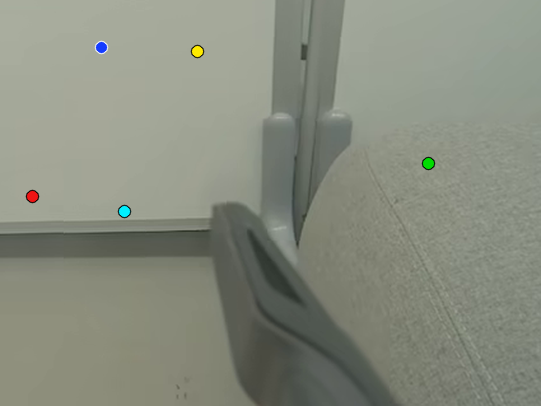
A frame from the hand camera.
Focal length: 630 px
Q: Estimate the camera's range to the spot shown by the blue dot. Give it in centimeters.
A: The camera is 76 cm from the spot shown by the blue dot.
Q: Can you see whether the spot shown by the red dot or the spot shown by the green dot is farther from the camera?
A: The spot shown by the red dot is farther.
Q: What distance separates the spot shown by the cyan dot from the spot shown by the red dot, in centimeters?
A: They're about 13 cm apart.
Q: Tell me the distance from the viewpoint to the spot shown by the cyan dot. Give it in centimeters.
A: 88 cm, roughly.
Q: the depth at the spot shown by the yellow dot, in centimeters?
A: Its depth is about 78 cm.
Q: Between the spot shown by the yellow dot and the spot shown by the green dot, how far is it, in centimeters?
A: Roughly 37 cm in a straight line.
